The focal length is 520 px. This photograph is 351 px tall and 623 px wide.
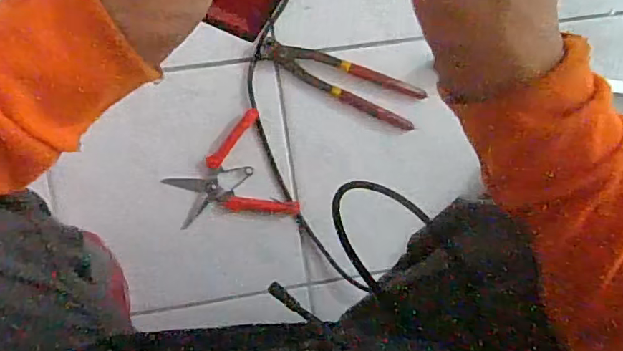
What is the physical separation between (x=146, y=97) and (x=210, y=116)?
0.083 m

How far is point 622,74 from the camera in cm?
89.1

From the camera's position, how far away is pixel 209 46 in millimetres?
676

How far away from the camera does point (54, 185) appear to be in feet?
2.057

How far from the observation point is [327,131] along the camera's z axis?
68.1 cm

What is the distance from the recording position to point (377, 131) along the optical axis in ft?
2.211

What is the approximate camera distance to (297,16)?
2.183 feet

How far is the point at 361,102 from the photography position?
667 mm

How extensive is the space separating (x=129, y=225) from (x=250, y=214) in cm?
15.9

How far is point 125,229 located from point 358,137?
0.326 m

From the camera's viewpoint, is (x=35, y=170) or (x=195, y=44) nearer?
(x=35, y=170)

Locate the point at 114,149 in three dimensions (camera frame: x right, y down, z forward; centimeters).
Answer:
(-25.0, -3.3, 65.6)

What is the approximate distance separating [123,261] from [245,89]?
27.4 centimetres

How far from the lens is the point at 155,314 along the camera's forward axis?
0.642 meters

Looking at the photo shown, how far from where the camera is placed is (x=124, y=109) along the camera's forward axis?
0.657 meters

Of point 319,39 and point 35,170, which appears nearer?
point 35,170

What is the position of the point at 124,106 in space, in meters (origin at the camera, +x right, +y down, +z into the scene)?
(-0.238, -0.088, 0.656)

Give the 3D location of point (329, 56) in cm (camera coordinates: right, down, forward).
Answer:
(2.3, -15.3, 66.7)

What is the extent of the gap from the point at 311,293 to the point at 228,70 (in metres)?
0.311

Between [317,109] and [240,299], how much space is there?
26.6 cm
